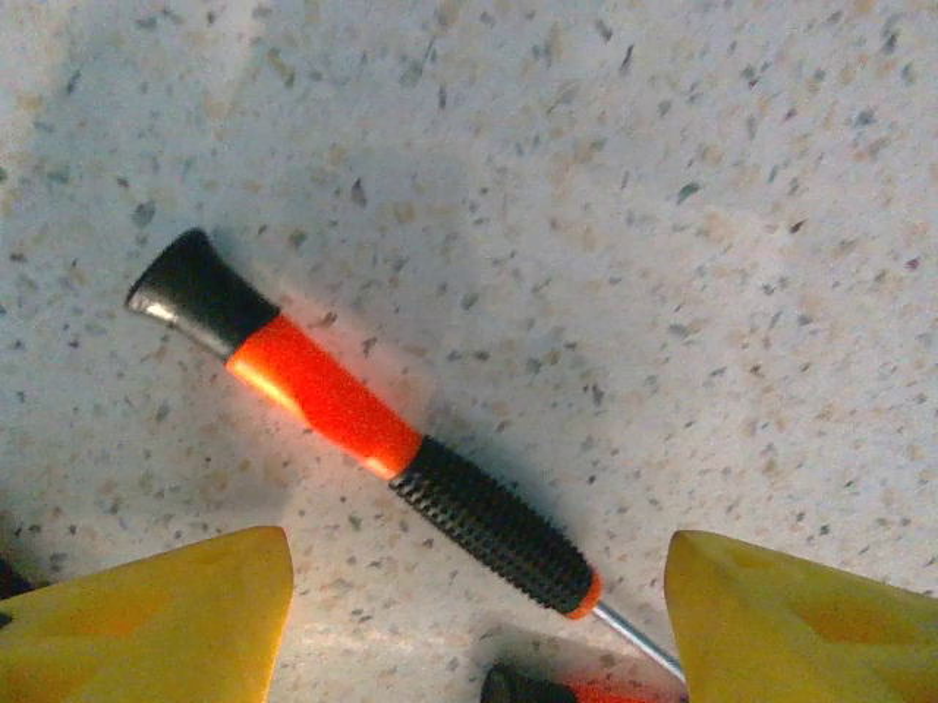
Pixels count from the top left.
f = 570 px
**Question:** How much must you move, and which ways, to put your fingers on the orange-and-black screwdriver at x=367, y=440?
**Answer:** left: 19 millimetres, up: 16 millimetres and forward: 11 millimetres

